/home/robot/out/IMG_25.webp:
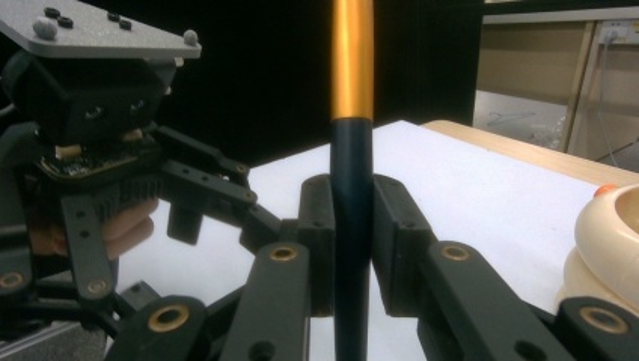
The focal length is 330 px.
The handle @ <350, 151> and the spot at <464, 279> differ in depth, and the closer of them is the spot at <464, 279>.
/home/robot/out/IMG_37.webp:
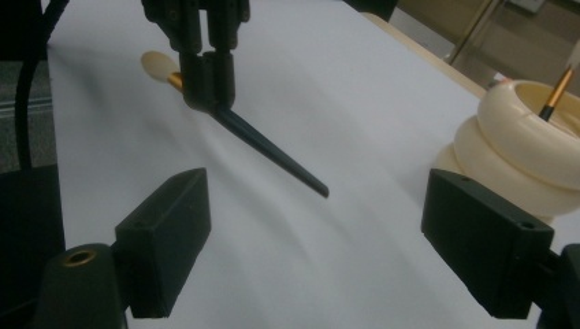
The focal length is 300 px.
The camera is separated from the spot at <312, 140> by 29.4 centimeters.
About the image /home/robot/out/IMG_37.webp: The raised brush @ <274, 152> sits 20.9 centimeters from the camera.
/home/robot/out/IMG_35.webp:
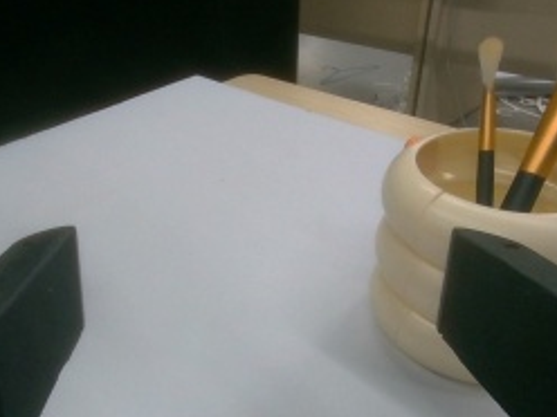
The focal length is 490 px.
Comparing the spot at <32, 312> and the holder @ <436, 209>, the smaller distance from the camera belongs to the spot at <32, 312>.
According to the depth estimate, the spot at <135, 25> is 89.1 centimeters from the camera.
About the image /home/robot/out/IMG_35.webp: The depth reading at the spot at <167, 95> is 60.7 centimeters.
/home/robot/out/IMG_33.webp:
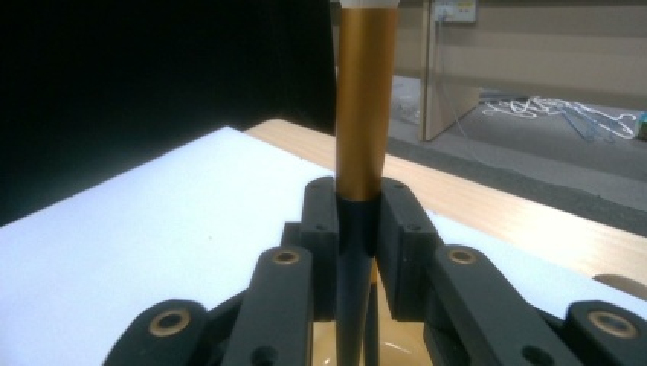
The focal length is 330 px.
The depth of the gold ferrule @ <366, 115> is 8.4 centimeters.
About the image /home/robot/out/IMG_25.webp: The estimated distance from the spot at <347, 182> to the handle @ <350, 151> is 0.8 centimeters.
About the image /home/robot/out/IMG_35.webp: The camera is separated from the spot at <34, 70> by 73.6 centimeters.
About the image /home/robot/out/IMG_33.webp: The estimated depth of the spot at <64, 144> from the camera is 60.0 centimeters.
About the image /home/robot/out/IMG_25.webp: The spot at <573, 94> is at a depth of 138.4 centimeters.
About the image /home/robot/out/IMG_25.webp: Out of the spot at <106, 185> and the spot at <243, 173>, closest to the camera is the spot at <106, 185>.
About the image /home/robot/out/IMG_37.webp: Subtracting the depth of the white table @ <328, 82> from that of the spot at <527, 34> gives 91.2 centimeters.
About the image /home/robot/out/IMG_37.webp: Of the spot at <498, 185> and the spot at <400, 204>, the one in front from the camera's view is the spot at <498, 185>.
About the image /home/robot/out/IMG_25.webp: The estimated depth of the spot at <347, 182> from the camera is 8.7 centimeters.
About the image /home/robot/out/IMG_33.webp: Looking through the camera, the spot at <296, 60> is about 117.3 centimeters away.
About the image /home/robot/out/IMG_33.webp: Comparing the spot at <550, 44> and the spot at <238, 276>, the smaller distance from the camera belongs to the spot at <238, 276>.
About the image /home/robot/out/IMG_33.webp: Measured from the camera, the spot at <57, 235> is 37.2 centimeters away.
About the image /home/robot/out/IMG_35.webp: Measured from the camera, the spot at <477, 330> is 9.2 centimeters away.
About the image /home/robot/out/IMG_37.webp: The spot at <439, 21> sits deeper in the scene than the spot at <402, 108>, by 123.7 centimeters.
